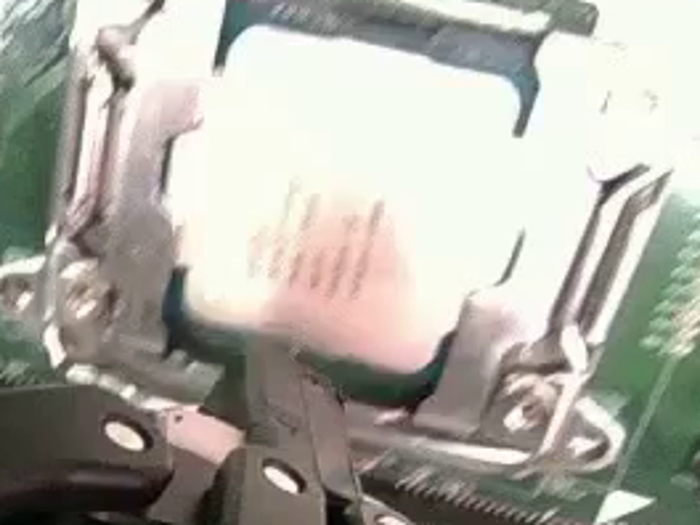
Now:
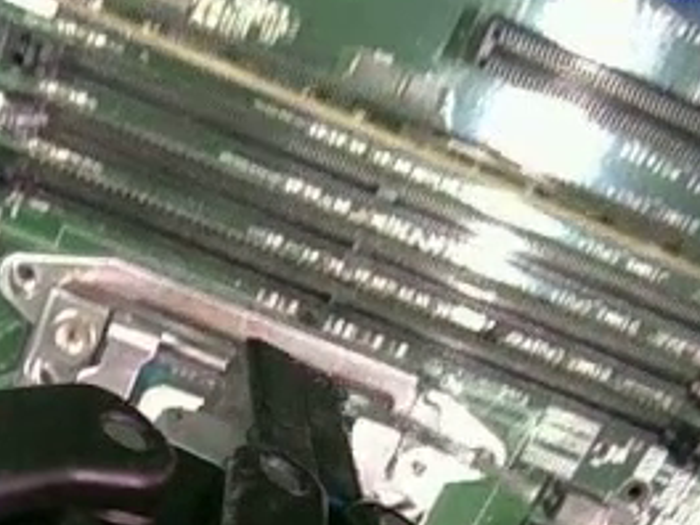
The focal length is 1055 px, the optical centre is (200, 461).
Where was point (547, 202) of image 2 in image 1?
out of view
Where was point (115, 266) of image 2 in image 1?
out of view
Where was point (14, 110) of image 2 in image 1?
out of view
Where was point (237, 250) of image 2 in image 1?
out of view
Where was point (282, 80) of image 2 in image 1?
out of view
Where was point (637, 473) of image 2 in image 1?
out of view
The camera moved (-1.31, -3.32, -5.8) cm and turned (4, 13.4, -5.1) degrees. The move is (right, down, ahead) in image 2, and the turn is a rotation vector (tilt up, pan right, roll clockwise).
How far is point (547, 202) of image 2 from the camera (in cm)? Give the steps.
Match in image 1: out of view, so can't triangulate
Depth by eye ≈ 18.7 cm
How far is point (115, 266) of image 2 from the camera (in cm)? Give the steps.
Match in image 1: out of view, so can't triangulate
Depth by eye ≈ 19.5 cm
